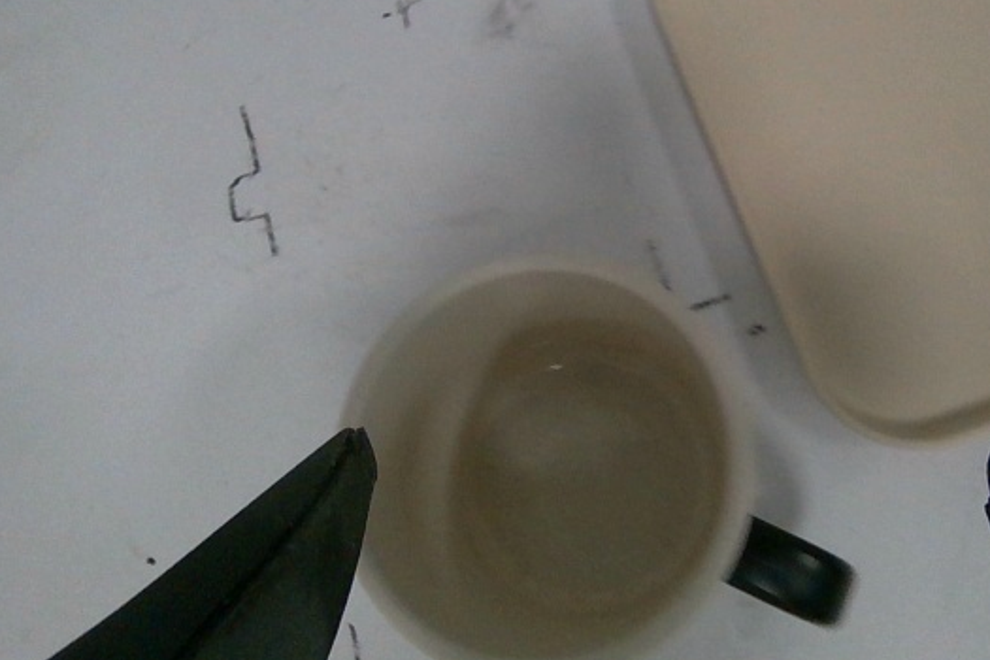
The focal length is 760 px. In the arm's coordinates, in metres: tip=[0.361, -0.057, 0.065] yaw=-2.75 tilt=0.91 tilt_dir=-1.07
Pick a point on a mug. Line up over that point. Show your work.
Mug: pixel (561, 464)
Where the gripper would land: (677, 516)
Offset right in the picture ≈ -0.038 m
Offset up in the picture ≈ 0.017 m
Picture right, in the arm's axes = (cos(yaw), sin(yaw)) = (cos(-2.75), sin(-2.75)) = (-0.924, -0.382)
Picture up, in the arm's axes = (-sin(yaw), cos(yaw)) = (0.382, -0.924)
Move = offset right × picture right + offset up × picture up = -0.038 × (-0.924, -0.382) + 0.017 × (0.382, -0.924) = (0.042, -0.001) m
Target = tip + move = (0.361, -0.057) + (0.042, -0.001) = (0.403, -0.058) m
Length of the move = √(0.042² + (-0.001)²) = 0.042 m
Lined up to begin with (within 0.02 m)? 0.042 ≥ 0.02, so no
